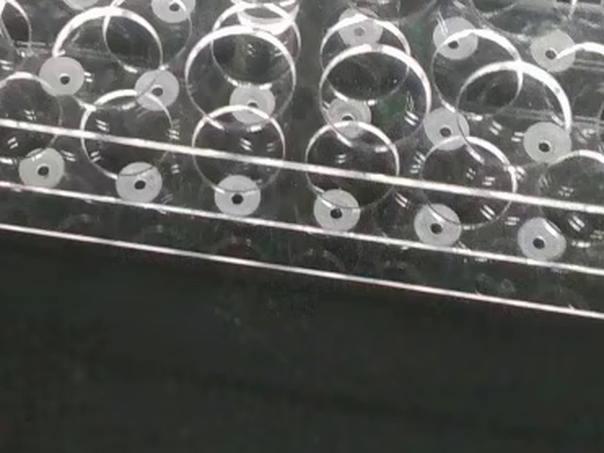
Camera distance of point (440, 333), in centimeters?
roughly 23.7 cm
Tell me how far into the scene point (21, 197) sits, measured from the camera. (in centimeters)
roughly 23.7 cm
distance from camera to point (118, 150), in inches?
roughly 9.4 in
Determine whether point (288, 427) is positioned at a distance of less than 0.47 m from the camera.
yes
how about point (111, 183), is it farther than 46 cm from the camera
no
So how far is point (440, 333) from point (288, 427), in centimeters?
roughly 4.2 cm
